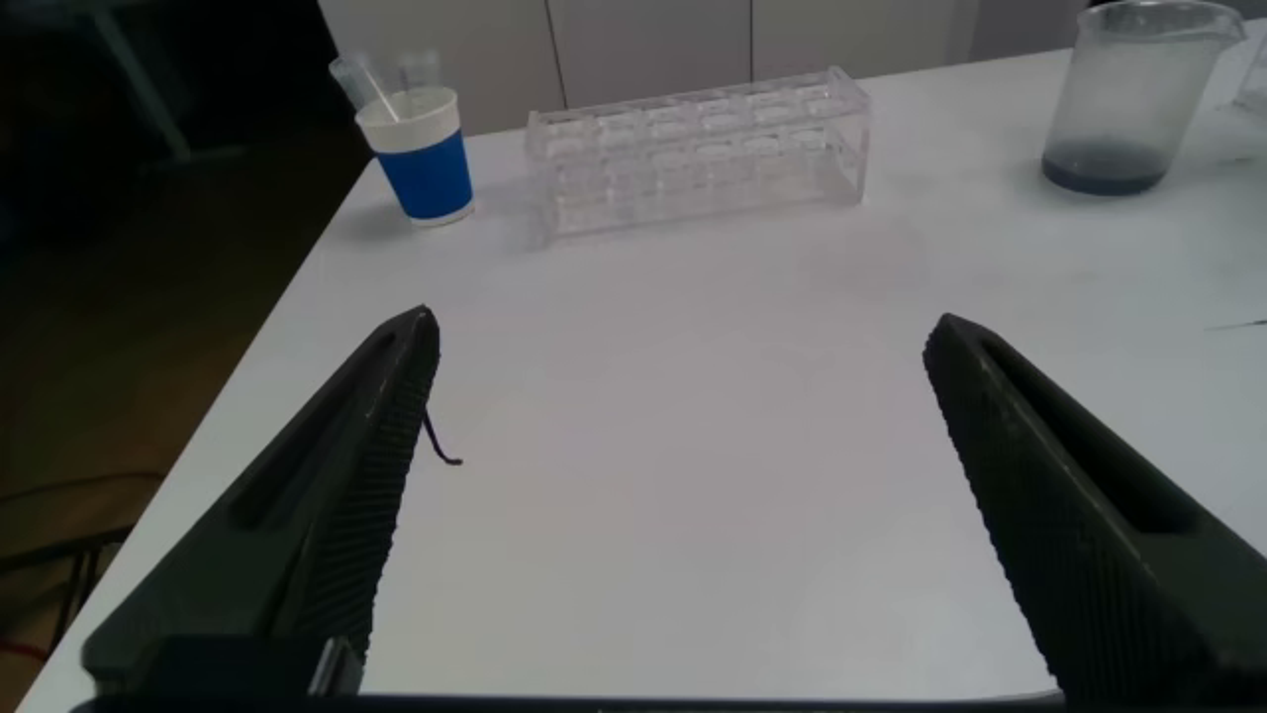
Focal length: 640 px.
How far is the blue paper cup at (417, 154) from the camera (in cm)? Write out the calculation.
Real size ≈ 10.2 cm
Edges: (403, 94), (435, 225)
Size in pixels = √((435 − 403)² + (225 − 94)²) = 135 px
Depth = focal length × real size / size in pixels = 640 × 10.2 / 135 = 48.4 cm
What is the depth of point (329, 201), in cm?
251.1
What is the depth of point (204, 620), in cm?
6.3
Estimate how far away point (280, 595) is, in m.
0.067
